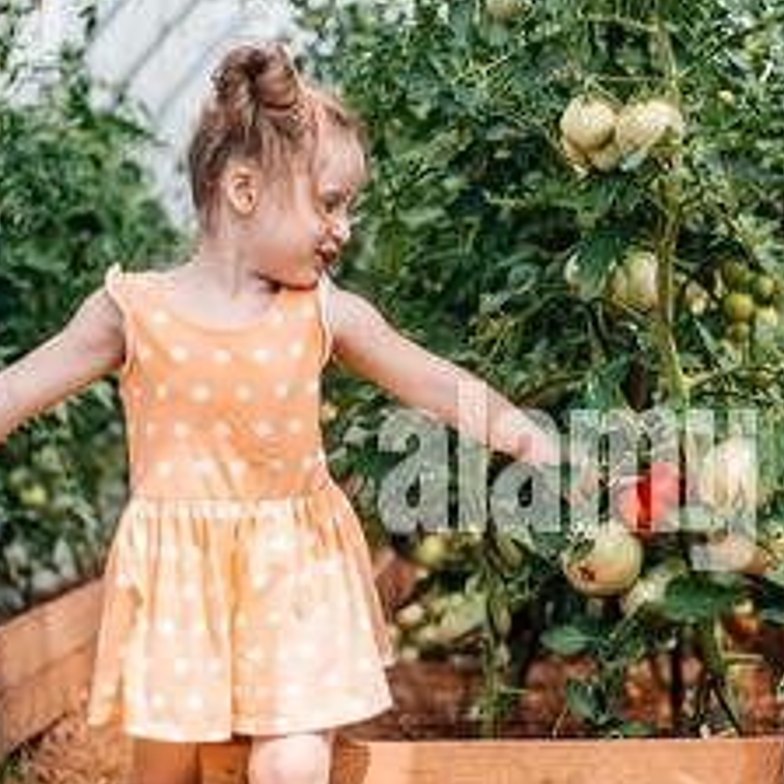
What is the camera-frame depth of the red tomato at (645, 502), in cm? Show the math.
Edge pixels: (649, 463), (649, 533)
True size across the view ≈ 8.5 cm
Size in the image = 533 - 463 = 70 px
Focal length ≈ 2170 px
Distance from the camera = focal length * true size / size in the image = 2170 * 8.5 / 70 = 263.5 cm
